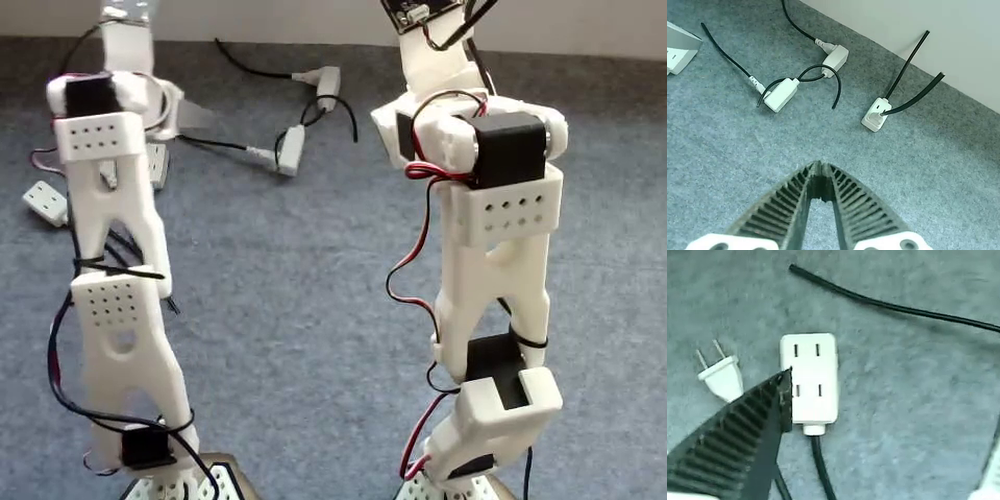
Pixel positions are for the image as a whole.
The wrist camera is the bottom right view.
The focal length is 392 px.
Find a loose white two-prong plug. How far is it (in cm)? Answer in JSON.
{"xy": [719, 372], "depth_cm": 23.1}
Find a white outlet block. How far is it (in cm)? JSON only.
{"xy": [808, 377], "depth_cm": 21.8}
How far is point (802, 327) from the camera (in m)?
0.241
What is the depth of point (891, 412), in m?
0.224
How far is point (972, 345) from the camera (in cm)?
22.5
